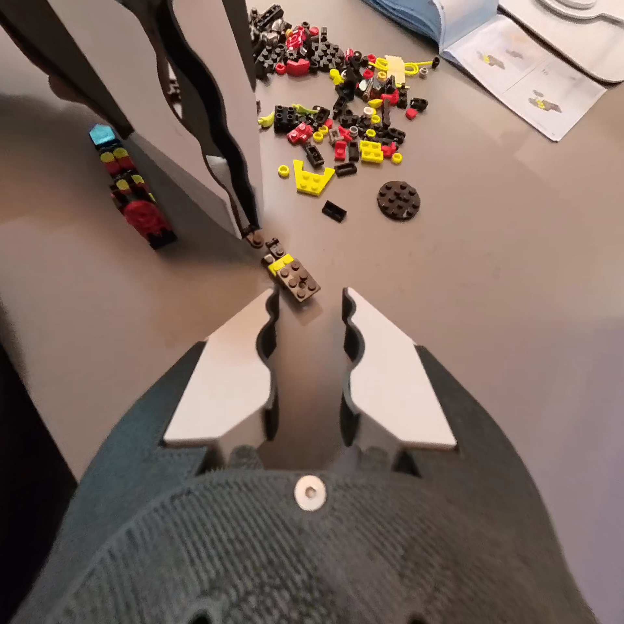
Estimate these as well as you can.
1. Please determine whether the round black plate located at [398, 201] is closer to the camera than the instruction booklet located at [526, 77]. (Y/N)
Y
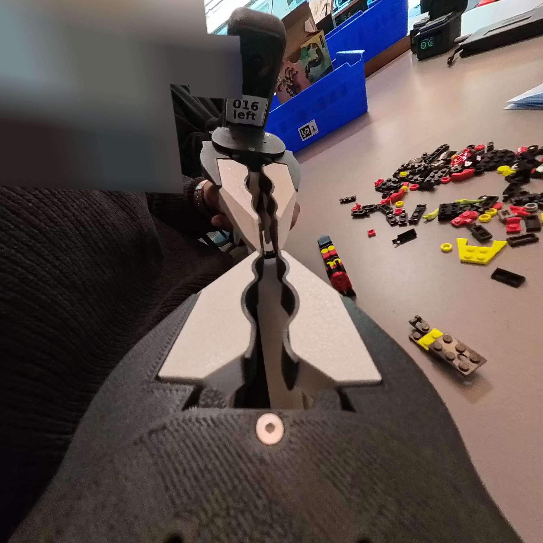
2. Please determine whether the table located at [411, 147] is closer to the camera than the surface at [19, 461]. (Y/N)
N
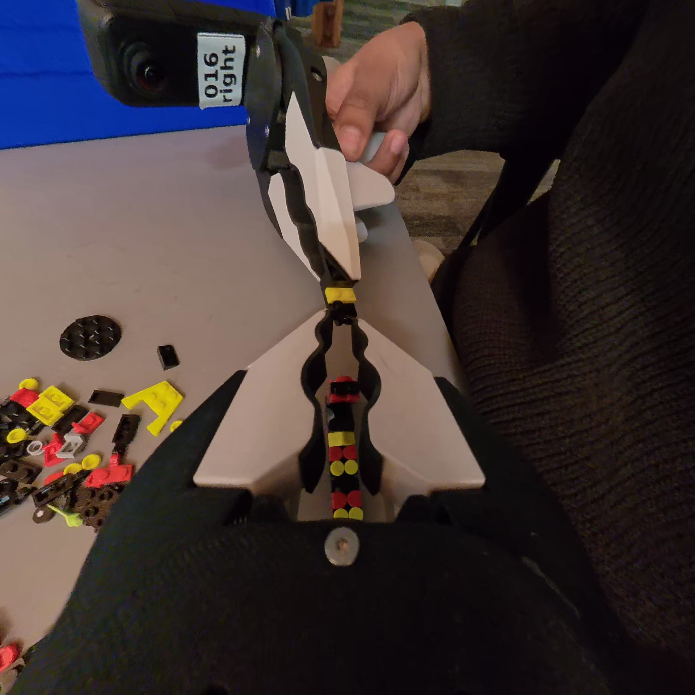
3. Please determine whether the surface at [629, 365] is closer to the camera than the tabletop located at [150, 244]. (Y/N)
Y
